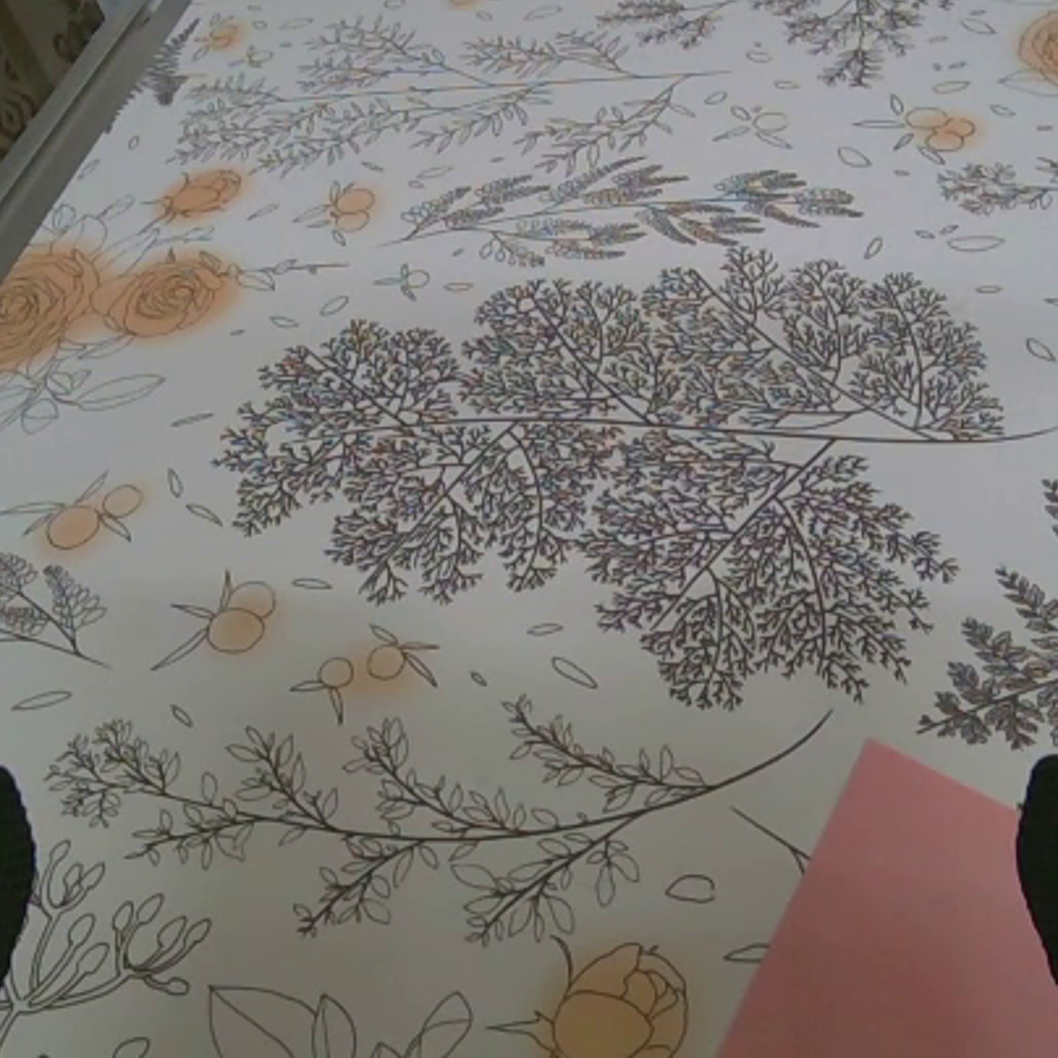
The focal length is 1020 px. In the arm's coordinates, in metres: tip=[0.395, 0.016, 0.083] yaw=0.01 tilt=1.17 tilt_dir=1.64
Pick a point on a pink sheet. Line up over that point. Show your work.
Pink sheet: at (912, 915)
Where the gripper would land: (589, 983)
Gap right in the picture ≈ 0.046 m
Gap up in the picture ≈ 0.007 m
Picture right, in the arm's axes = (cos(yaw), sin(yaw)) = (cos(0.01), sin(0.01)) = (1.000, 0.010)
Picture up, in the arm's axes = (-sin(yaw), cos(yaw)) = (-0.010, 1.000)
Move = gap right × picture right + gap up × picture up = 0.046 × (1.000, 0.010) + 0.007 × (-0.010, 1.000) = (0.046, 0.007) m
New position = tip + move = (0.395, 0.016) + (0.046, 0.007) = (0.441, 0.023) m
Distance to move = √(0.046² + 0.007²) = 0.047 m
Already lined up (within 0.02 m)? 0.047 ≥ 0.02, so no
